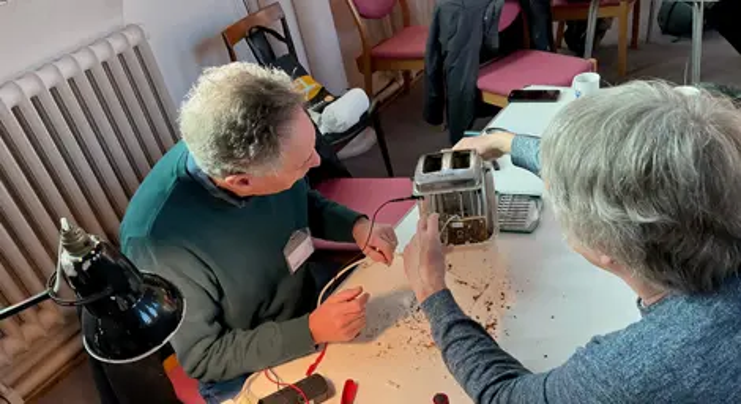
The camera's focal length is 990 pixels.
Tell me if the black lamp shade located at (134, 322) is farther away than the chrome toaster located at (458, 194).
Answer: No.
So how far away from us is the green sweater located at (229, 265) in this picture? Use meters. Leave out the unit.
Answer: 1.86
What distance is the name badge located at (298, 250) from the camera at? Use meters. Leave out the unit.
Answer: 1.93
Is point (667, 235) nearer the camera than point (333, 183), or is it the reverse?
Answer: point (667, 235)
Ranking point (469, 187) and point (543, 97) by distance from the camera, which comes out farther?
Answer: point (543, 97)
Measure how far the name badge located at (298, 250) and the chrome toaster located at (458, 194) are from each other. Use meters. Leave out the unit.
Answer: 0.34
